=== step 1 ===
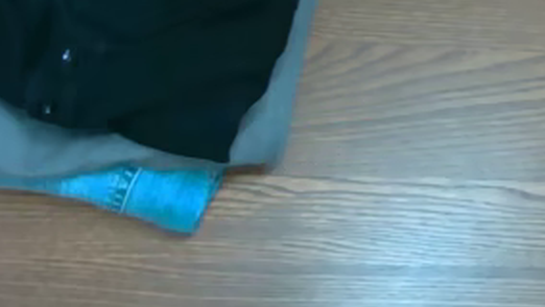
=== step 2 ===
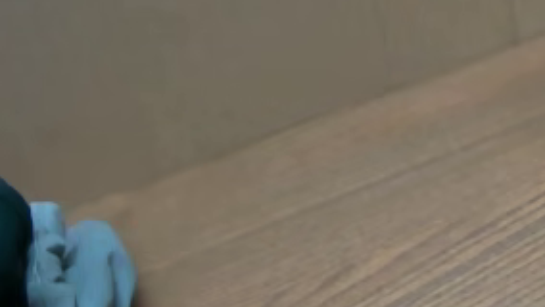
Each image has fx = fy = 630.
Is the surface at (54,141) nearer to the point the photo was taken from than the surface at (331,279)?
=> nope
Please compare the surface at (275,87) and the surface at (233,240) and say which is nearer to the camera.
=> the surface at (233,240)
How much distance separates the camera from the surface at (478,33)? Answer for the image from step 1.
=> 0.542 metres
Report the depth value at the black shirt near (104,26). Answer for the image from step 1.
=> 0.429 metres
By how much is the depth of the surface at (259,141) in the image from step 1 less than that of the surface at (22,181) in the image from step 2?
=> 0.162 metres
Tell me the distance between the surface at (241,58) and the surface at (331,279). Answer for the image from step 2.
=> 0.271 metres
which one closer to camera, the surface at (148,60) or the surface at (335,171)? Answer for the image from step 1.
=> the surface at (148,60)
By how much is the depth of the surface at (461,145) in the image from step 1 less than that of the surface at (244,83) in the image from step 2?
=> 0.103 metres
